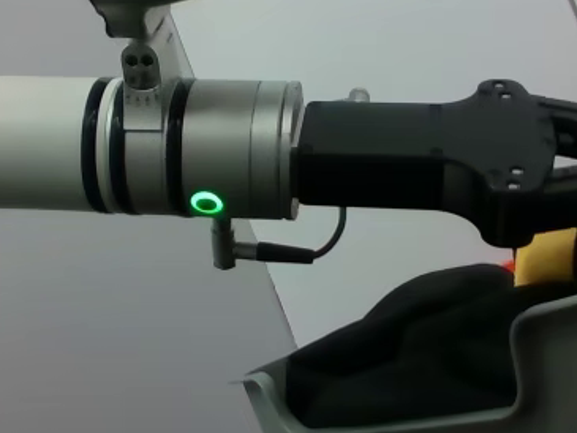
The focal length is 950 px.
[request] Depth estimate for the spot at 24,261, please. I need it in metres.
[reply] Maybe 0.810 m.
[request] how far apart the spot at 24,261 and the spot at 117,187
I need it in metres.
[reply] Around 0.437 m.
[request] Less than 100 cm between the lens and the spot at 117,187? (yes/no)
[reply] Yes.
